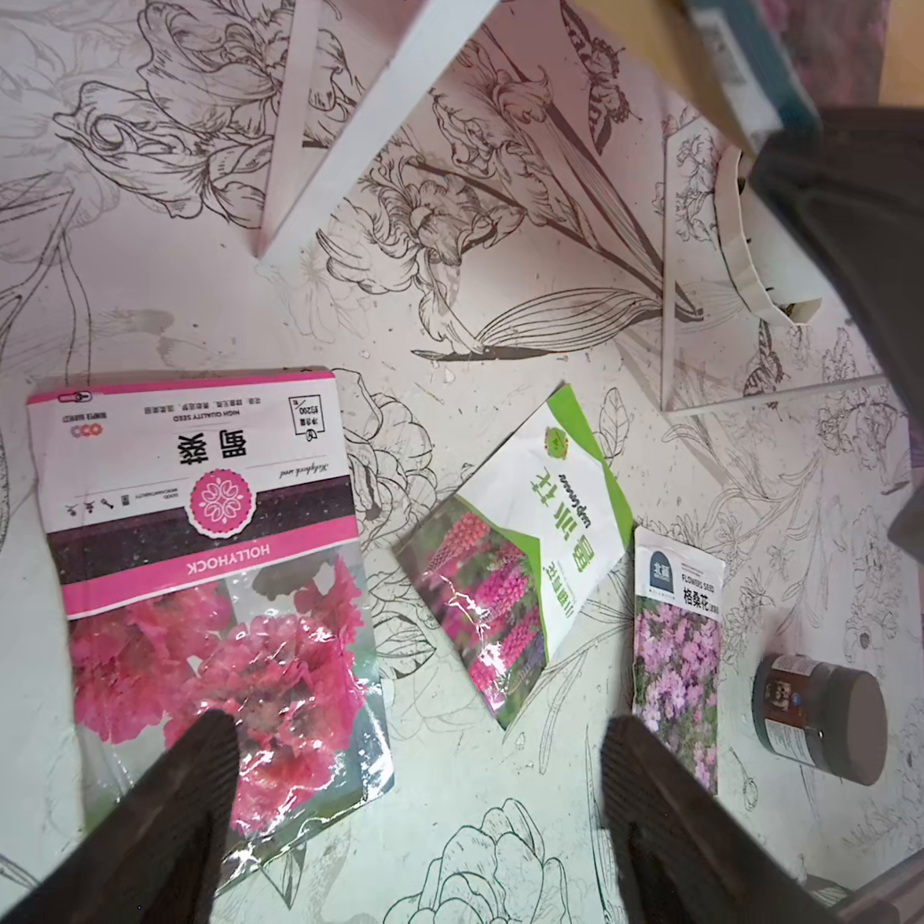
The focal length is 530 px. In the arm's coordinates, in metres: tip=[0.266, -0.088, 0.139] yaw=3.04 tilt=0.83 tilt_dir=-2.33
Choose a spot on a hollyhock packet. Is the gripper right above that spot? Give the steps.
Hollyhock packet: pixel (202, 568)
Going straight down, the gripper lands at: (239, 633)
Error right in the image ≈ -0.014 m
Error up in the image ≈ 0.024 m
Image right, in the arm's axes = (cos(yaw), sin(yaw)) = (cos(3.04), sin(3.04)) = (-0.995, 0.101)
Image up, in the arm's axes = (-sin(yaw), cos(yaw)) = (-0.101, -0.995)
Move = error right × image right + error up × image up = -0.014 × (-0.995, 0.101) + 0.024 × (-0.101, -0.995) = (0.012, -0.025) m
Target = tip + move = (0.266, -0.088) + (0.012, -0.025) = (0.278, -0.113) m
Length of the move = √(0.012² + (-0.025)²) = 0.028 m
Lined up (within 0.02 m)? 0.028 ≥ 0.02, so no
